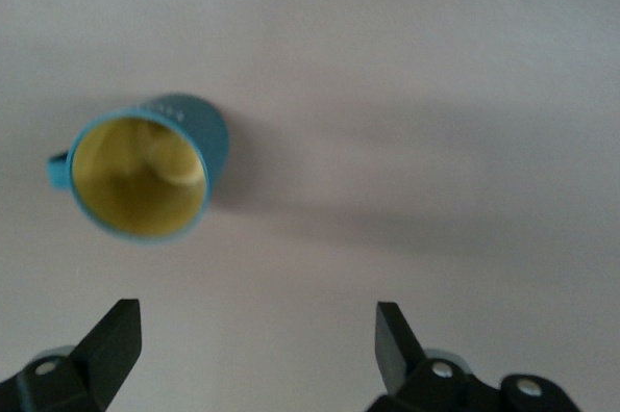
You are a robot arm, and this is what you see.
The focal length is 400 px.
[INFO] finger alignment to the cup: 4.2in left; 1.5in up.
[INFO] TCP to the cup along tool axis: 6.5in.
